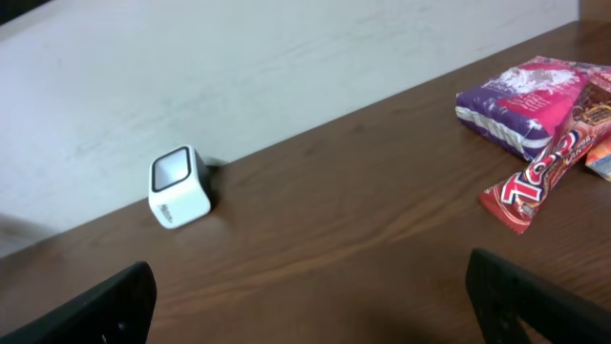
[INFO] Euclidean distance to the red-brown chocolate bar from fingertips: 268 millimeters
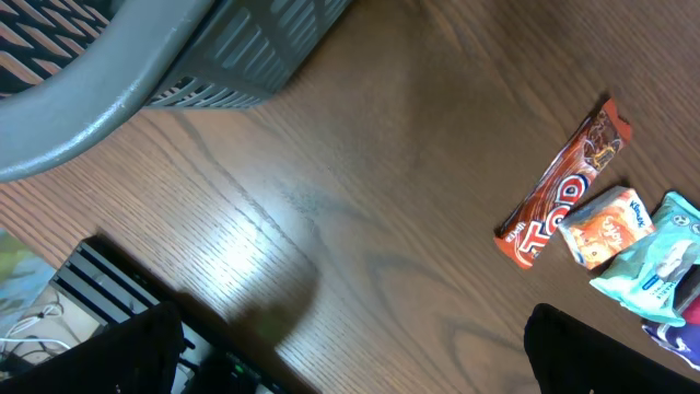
[INFO] Euclidean distance to the teal packet from fingertips: 368 millimeters
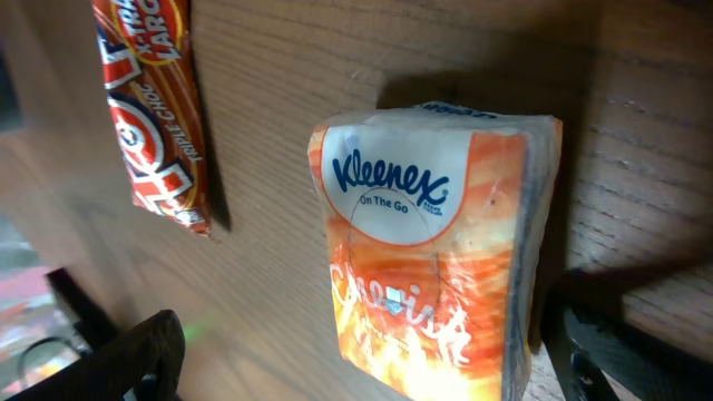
[INFO] Euclidean distance to the packet at pixel <142, 26> from fingertips: 129 millimeters
